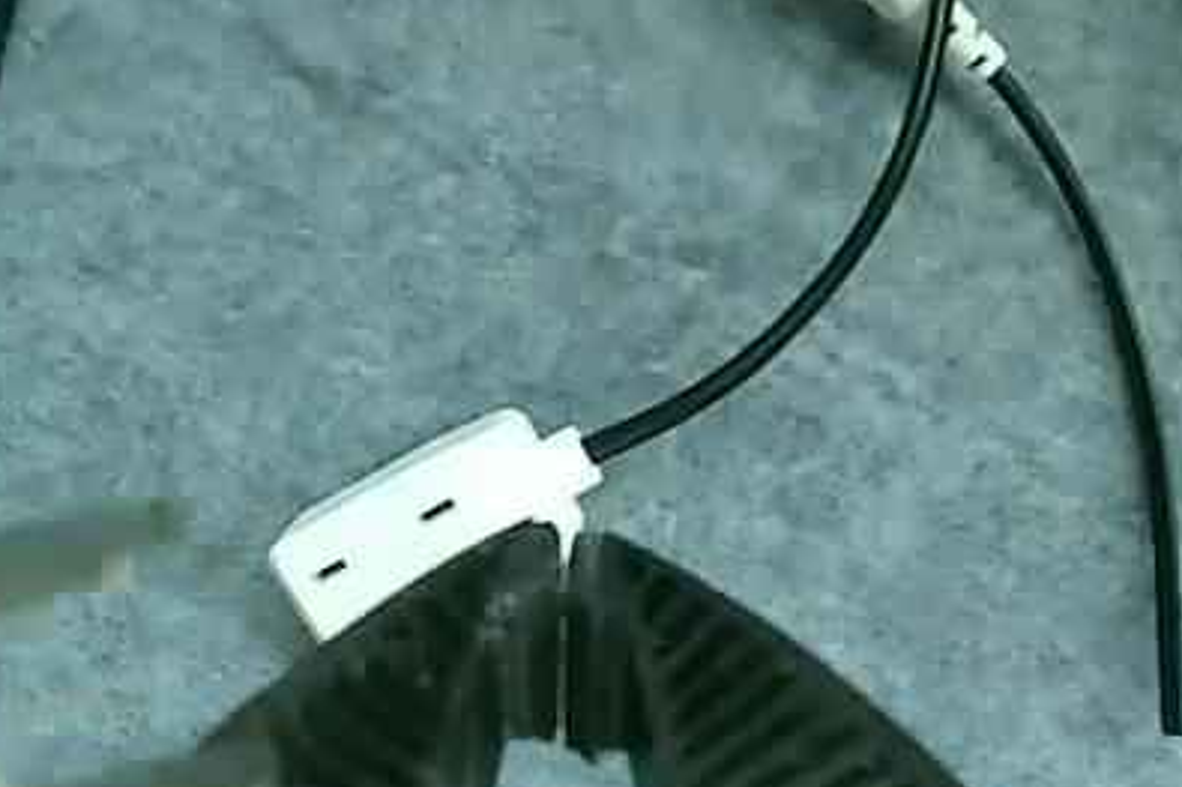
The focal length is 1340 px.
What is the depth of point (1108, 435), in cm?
25.2
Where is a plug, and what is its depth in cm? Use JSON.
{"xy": [486, 477], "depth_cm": 23.1}
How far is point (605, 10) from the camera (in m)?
0.248
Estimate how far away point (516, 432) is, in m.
0.237
